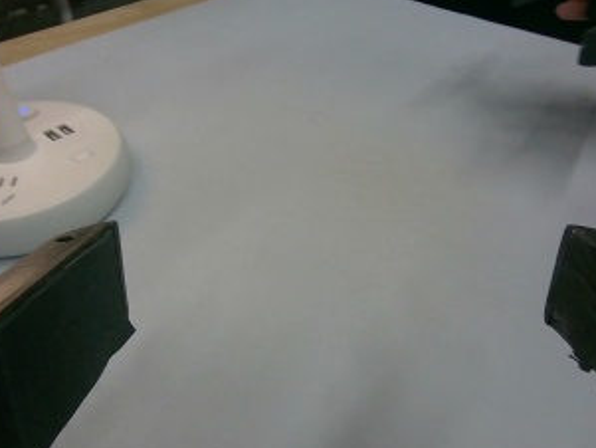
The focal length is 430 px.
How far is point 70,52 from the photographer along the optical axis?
386mm

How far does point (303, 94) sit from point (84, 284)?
320 mm

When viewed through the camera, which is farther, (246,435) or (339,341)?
(339,341)

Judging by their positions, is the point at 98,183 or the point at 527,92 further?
the point at 527,92

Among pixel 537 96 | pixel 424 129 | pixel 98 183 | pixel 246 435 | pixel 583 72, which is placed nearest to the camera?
pixel 246 435

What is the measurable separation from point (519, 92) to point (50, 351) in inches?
17.34

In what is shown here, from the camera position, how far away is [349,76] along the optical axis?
399 millimetres

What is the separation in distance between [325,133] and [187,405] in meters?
0.218

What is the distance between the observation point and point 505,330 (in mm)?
217

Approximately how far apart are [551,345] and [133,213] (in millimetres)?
236

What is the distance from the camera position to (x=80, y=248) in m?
0.076

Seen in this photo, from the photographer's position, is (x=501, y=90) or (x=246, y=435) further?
(x=501, y=90)

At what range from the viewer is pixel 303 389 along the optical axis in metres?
0.187

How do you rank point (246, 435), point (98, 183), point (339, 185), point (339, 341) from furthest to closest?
point (339, 185), point (98, 183), point (339, 341), point (246, 435)

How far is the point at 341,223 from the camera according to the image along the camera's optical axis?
261 millimetres

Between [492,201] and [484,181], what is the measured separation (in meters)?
0.021

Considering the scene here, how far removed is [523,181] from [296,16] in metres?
0.322

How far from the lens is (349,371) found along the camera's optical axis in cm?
19.4

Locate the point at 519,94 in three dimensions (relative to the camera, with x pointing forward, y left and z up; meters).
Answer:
(0.400, -0.207, 0.121)

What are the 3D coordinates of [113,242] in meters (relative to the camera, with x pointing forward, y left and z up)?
(0.084, 0.036, -0.004)

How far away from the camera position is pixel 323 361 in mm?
197

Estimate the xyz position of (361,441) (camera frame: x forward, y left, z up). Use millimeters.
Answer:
(174, -26, -88)

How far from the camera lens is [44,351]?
0.218 ft
